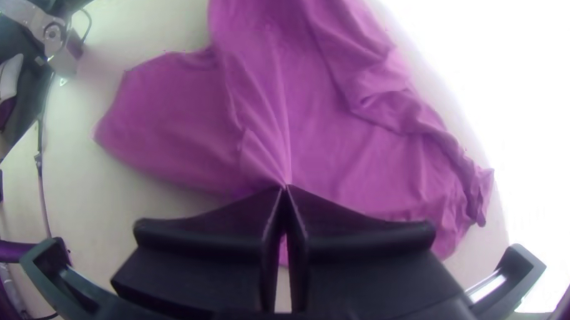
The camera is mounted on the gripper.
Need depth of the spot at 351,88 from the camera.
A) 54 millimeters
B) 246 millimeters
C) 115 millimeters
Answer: B
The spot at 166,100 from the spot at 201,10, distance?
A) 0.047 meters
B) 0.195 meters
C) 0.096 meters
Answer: B
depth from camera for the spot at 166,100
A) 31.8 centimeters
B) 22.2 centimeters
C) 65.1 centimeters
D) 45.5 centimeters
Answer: B
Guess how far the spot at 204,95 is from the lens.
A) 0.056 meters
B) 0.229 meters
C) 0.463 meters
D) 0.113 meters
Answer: B
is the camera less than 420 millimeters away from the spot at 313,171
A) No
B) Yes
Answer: B
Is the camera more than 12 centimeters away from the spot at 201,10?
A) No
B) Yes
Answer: B
